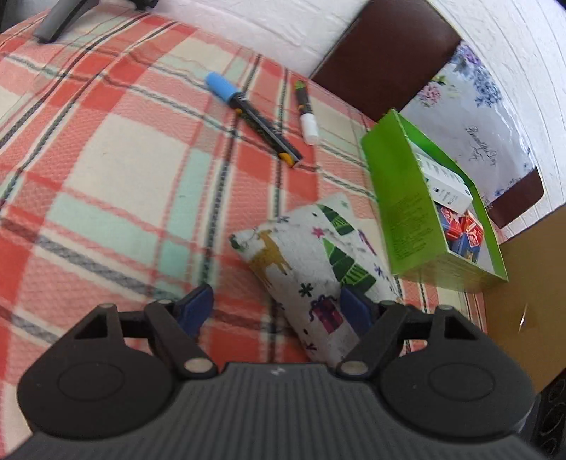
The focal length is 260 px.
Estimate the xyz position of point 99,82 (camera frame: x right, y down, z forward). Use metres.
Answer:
(-0.159, -0.132, 0.172)

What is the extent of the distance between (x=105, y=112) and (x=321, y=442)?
23.5cm

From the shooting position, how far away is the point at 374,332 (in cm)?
7.4

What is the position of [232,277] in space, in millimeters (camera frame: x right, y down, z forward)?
(-27, 32, 165)

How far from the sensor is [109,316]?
7.7 centimetres

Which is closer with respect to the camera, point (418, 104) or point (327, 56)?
point (327, 56)

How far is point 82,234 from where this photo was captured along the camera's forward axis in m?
0.12

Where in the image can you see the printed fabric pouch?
(311, 262)

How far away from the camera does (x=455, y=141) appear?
0.45m

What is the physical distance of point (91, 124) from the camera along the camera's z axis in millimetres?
155

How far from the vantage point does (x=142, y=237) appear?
144 millimetres

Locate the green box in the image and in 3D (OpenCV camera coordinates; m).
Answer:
[403,212], at (0.132, -0.016, 0.249)

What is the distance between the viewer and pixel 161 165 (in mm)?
173

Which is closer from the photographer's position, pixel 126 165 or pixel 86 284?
pixel 86 284

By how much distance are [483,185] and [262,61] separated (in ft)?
2.07

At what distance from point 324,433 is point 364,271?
0.402ft

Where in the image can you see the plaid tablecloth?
(106,159)

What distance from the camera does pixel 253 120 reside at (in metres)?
0.24

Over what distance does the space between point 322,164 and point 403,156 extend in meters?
0.10

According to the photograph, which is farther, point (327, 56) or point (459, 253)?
point (327, 56)
